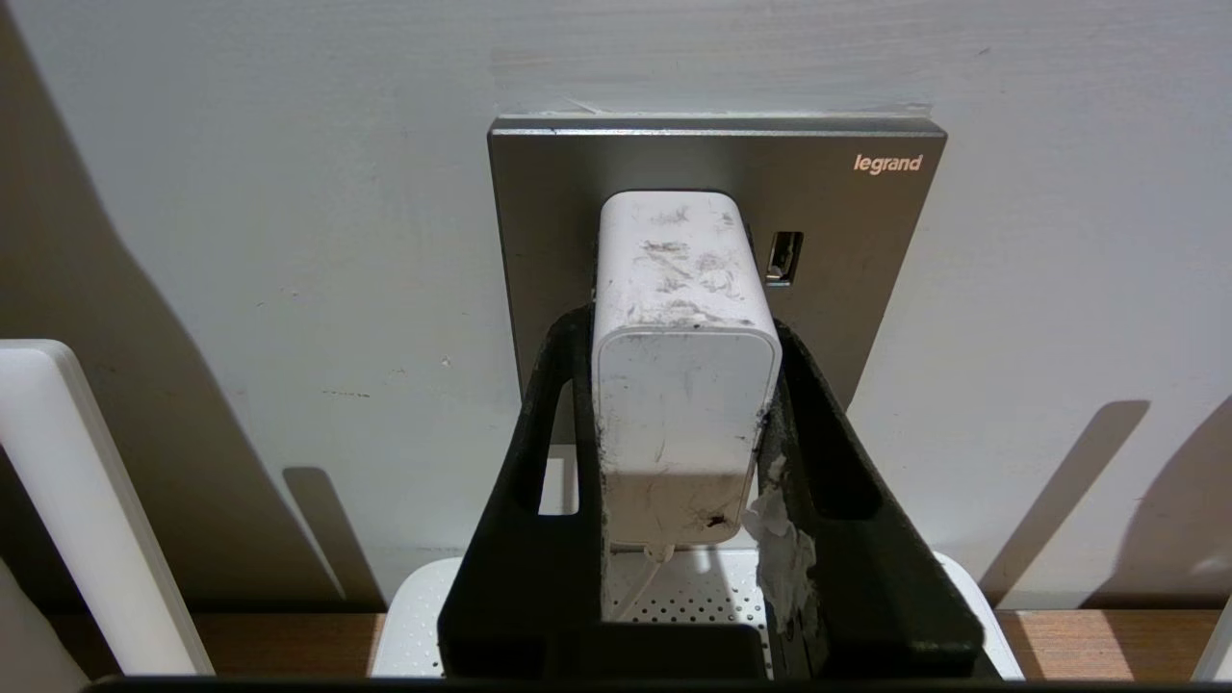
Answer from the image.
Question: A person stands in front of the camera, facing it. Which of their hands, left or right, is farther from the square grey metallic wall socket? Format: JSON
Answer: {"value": "right"}

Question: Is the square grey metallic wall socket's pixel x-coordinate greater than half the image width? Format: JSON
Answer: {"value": "yes"}

